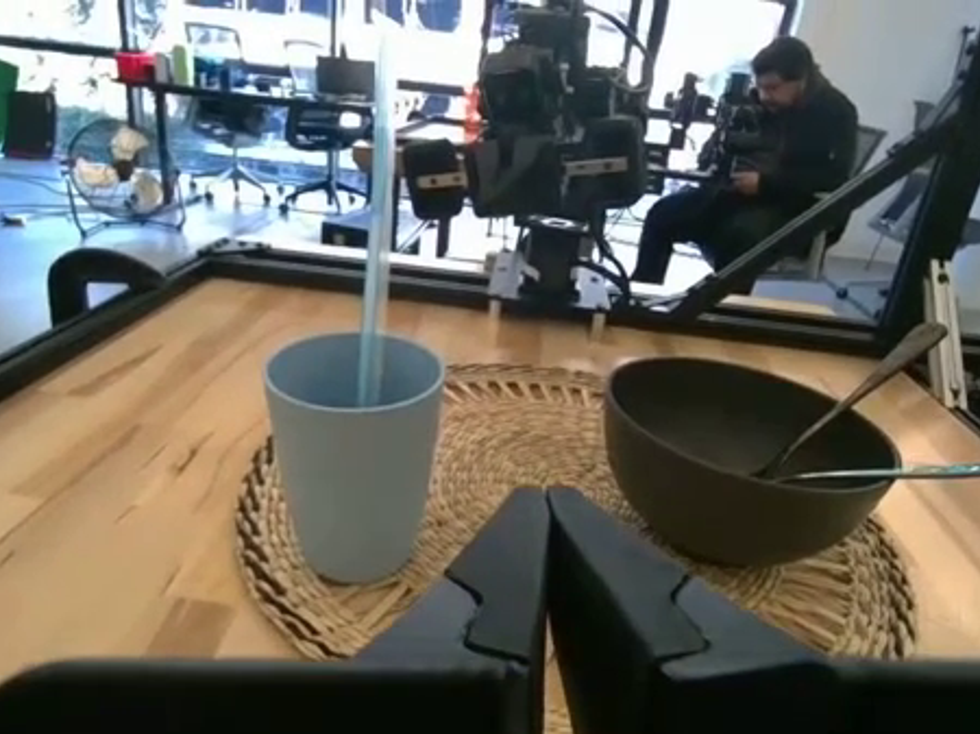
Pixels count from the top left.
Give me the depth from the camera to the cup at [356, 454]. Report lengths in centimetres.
roughly 29 cm
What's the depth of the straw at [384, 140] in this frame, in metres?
roughly 0.34 m
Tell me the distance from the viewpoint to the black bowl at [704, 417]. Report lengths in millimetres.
roughly 435 mm
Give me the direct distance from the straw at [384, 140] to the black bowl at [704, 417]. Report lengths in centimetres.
roughly 25 cm
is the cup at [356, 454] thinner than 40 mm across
no
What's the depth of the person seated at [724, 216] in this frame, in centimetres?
roughly 246 cm
